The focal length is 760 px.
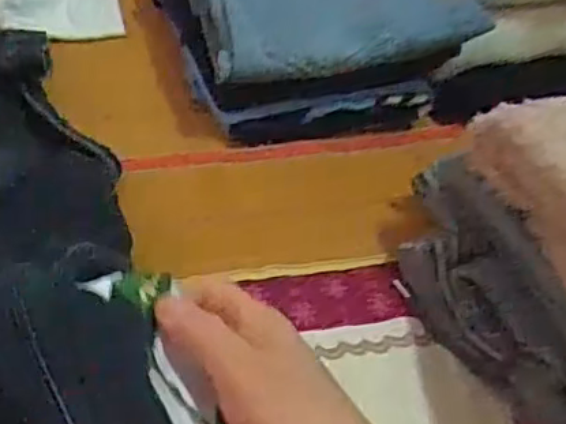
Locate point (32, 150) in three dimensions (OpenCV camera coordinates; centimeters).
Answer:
(-20.5, -5.2, 60.3)

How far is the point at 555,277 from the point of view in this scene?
58.0 cm

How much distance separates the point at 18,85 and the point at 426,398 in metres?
0.437

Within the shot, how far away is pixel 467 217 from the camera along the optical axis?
0.651 meters

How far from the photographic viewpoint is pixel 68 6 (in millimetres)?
855

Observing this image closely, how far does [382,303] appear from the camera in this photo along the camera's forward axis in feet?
2.059

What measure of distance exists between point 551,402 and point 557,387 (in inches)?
0.46

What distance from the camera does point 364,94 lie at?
76.6cm

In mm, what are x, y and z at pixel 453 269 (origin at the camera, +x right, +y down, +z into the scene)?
(128, 48, 651)

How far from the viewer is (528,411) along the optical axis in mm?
585

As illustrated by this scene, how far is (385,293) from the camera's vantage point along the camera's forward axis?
0.635 meters

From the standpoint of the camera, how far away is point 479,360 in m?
0.621

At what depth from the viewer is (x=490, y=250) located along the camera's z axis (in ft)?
2.067

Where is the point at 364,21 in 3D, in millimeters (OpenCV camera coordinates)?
(65, -170, 760)

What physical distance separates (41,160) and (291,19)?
280 mm

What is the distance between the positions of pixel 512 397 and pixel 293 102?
0.320m

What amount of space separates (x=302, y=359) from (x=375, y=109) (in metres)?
0.477
